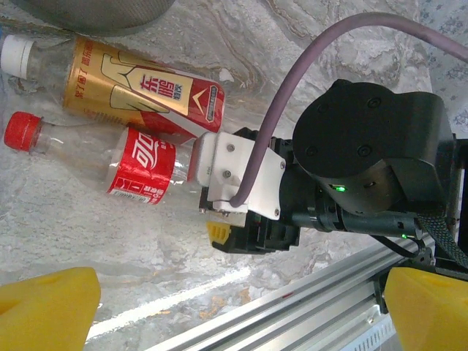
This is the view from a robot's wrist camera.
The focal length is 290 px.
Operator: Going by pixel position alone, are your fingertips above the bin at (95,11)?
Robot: no
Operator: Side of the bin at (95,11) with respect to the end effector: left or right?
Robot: left
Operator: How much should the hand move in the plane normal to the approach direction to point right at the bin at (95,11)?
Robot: left by 13.0 cm / up by 9.5 cm
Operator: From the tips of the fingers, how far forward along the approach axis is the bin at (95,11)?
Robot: roughly 22.1 cm
